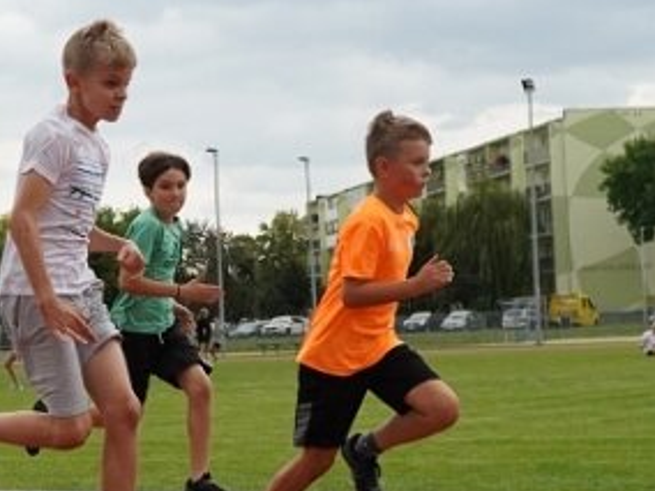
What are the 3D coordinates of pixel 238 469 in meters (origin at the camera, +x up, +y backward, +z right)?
(-1.66, -12.82, -0.65)

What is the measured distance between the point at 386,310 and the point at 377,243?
0.32m

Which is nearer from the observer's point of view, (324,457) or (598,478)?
(324,457)

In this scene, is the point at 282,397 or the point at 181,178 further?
the point at 282,397

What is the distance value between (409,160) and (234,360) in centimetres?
4775

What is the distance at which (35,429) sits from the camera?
6740 mm

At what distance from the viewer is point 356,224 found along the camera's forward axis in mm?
7177

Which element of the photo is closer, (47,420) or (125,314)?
(47,420)

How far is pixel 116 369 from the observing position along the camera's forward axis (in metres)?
6.54

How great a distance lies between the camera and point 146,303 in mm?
9600

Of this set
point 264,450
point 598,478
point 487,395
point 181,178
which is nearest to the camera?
point 181,178

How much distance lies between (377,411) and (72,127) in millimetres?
14111

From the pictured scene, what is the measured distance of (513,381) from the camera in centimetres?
2764

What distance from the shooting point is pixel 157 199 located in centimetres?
932

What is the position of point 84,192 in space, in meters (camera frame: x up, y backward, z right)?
(0.20, -6.58, -0.93)

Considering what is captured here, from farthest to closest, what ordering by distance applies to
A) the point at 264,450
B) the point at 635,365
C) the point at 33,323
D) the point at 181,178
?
the point at 635,365 > the point at 264,450 > the point at 181,178 > the point at 33,323

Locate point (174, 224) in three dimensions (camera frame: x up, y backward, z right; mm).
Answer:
(118, -9729, -860)

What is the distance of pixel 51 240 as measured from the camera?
650cm

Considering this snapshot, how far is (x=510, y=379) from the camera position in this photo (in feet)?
94.2

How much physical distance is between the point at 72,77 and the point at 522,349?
50884 millimetres

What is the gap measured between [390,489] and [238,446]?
466cm

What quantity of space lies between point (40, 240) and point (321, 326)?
1426 mm

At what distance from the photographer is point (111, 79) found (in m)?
6.51
